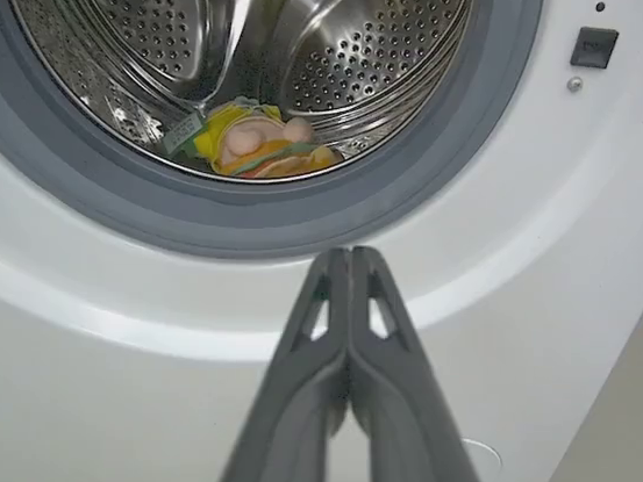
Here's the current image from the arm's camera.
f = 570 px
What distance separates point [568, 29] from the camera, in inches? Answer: 12.1 in
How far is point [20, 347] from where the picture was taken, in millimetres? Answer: 431 mm
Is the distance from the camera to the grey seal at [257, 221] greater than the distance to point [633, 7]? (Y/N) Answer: Y
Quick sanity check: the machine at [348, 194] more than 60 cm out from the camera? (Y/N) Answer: N
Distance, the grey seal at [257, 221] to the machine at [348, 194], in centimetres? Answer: 6.6 cm
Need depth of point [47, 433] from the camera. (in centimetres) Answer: 49.2 cm
